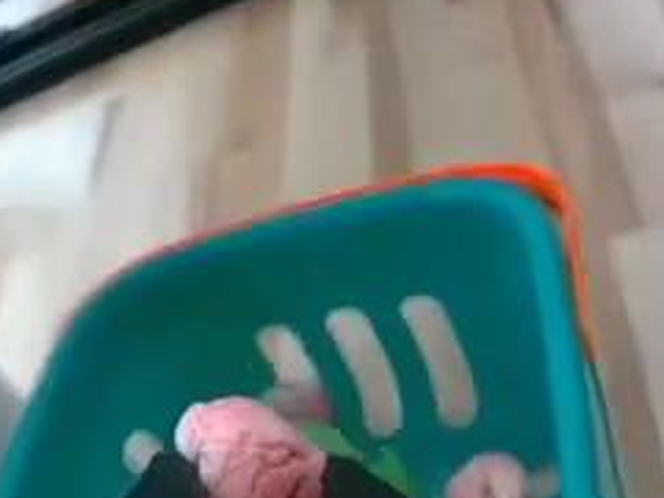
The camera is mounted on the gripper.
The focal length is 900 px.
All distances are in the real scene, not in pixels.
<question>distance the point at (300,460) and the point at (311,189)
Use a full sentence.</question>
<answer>The segment joining the point at (300,460) and the point at (311,189) has a length of 358 mm.</answer>
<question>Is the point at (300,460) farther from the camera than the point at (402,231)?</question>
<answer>Nope.</answer>
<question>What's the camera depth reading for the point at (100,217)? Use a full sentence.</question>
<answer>From the look of it, the point at (100,217) is 505 mm from the camera.</answer>
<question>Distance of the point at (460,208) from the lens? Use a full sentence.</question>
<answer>The camera sees the point at (460,208) at a depth of 278 mm.</answer>
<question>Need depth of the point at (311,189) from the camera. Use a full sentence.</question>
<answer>The distance between the camera and the point at (311,189) comes out to 451 mm.</answer>
